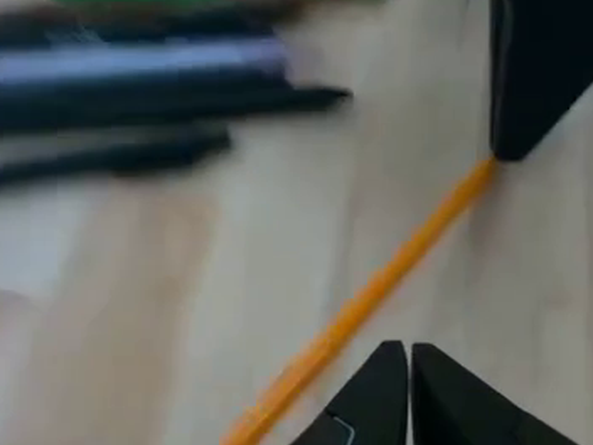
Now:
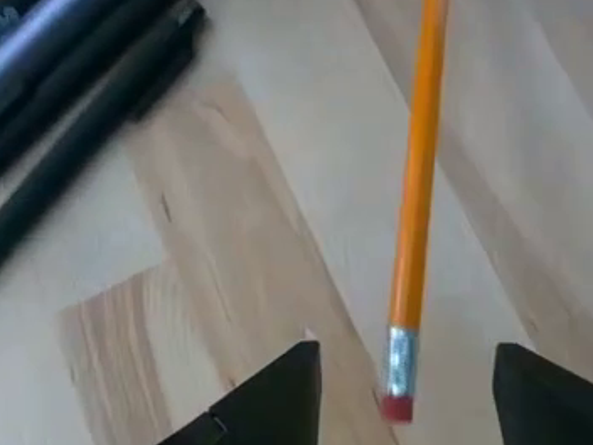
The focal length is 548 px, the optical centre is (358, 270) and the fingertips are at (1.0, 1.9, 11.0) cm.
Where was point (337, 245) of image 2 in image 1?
[188, 394]
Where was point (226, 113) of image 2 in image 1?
[187, 227]
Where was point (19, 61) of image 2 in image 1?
[75, 77]
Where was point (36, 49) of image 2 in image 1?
[89, 75]
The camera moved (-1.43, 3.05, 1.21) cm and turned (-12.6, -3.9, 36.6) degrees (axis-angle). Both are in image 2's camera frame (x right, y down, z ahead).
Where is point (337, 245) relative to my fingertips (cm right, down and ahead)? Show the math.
Same point in image 1: (188, 394)
Lens distortion: small
Without the rotation = (188, 394) rotated by (12.6, 3.9, -36.6) degrees = (297, 339)
Shift in y = 339 − 245 = 94 px
Pixels from centre = 339 − 270 = 69 px
Depth = (focal length × move down − pixels from centre × move ahead) / shift = (548 × 3.05 − 69 × 1.21) / 94 = (1671.4 − 83.49) / 94 = 1587.91 / 94 = 16.9 cm
Right of the camera = (x − centre x) × depth / focal length = (337 − 358) × 16.9 / 548 = -0.6 cm
Down from the camera = (y − centre y) × depth / focal length = (245 − 270) × 16.9 / 548 = -0.8 cm
Offset = (right, down, depth) − fingertips = (-0.6, -0.8, 16.9) − (1.0, 1.9, 11.0) = (-1.6, -2.7, 5.9) cm
Would the fingertips close on that exact spot? no
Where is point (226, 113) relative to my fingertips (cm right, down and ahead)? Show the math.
Same point in image 1: (187, 227)
Lens distortion: small
Without the rotation = (187, 227) rotated by (12.6, 3.9, -36.6) degrees = (193, 213)
Shift in y = 213 − 113 = 100 px
Pixels from centre = 213 − 270 = -57 px
Depth = (focal length × move down − pixels from centre × move ahead) / shift = (548 × 3.05 − (-57) × 1.21) / 100 = (1671.4 − (-68.97)) / 100 = 1740.37 / 100 = 17.4 cm
Right of the camera = (x − centre x) × depth / focal length = (226 − 358) × 17.4 / 548 = -4.2 cm
Down from the camera = (y − centre y) × depth / focal length = (113 − 270) × 17.4 / 548 = -5.0 cm
Offset = (right, down, depth) − fingertips = (-4.2, -5.0, 17.4) − (1.0, 1.9, 11.0) = (-5.2, -6.9, 6.4) cm
Would the fingertips close on that exact spot? no
